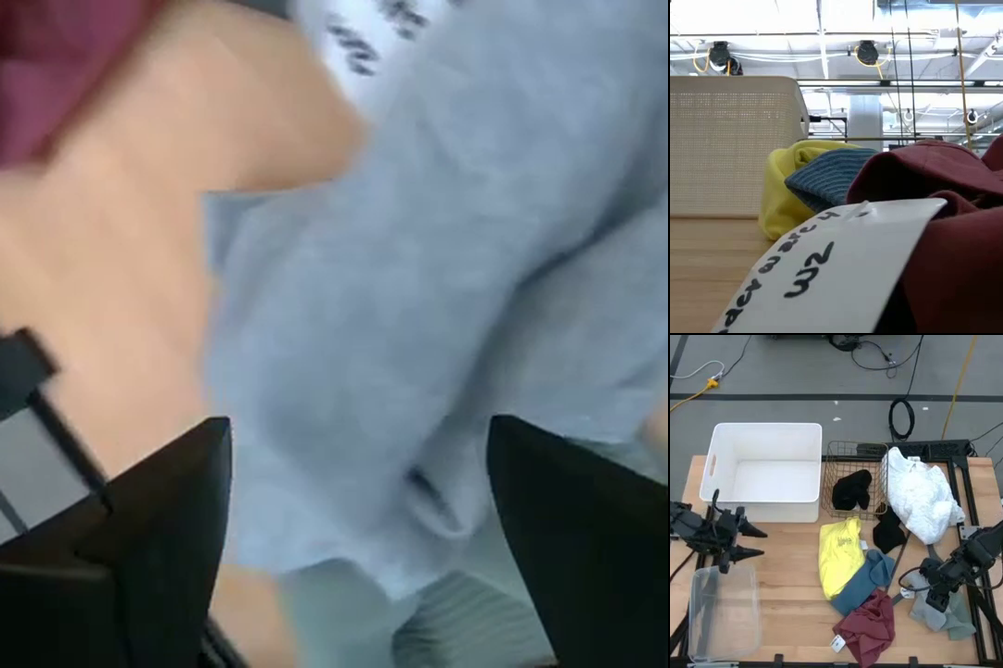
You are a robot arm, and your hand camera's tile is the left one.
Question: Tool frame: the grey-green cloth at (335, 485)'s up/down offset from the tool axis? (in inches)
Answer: 1.1 inches down in the wrist view.

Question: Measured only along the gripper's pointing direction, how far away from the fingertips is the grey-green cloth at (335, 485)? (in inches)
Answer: The grey-green cloth at (335, 485): 1.1 inches.

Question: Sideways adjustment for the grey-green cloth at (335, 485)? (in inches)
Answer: Around 0.1 inches to the left.

